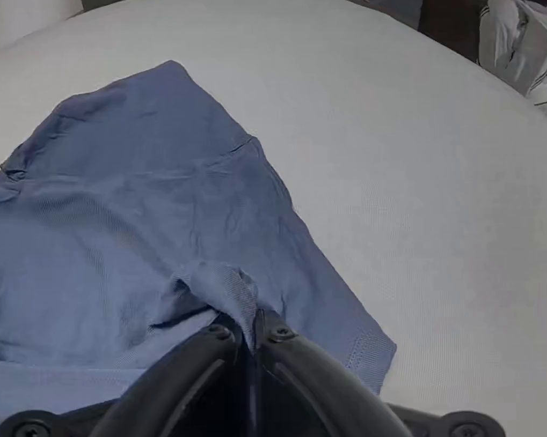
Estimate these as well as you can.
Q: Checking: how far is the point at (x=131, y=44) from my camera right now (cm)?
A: 42.6 cm
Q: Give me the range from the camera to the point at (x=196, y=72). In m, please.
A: 0.326 m
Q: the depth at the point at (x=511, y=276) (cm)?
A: 15.5 cm
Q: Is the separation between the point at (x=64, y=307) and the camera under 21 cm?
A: Yep
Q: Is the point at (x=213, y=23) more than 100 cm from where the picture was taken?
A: Nope
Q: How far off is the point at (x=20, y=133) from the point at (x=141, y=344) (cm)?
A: 32.0 cm
